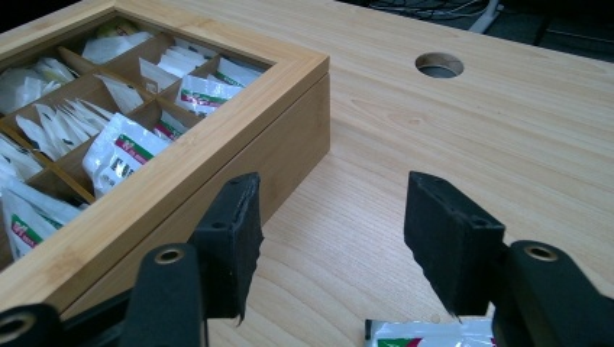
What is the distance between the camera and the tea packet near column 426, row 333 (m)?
0.168 m
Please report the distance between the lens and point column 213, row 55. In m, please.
0.238 m
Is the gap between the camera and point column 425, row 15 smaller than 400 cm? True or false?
true
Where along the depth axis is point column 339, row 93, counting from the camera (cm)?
31.1 cm
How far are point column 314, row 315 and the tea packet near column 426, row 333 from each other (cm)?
6.1 cm
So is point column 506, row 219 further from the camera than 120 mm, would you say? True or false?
true
